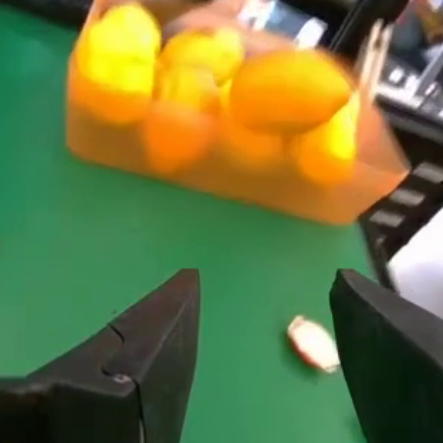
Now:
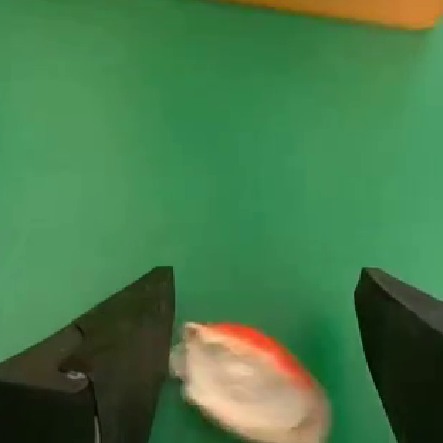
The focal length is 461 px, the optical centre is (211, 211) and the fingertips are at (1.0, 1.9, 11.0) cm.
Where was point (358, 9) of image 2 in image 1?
[310, 213]
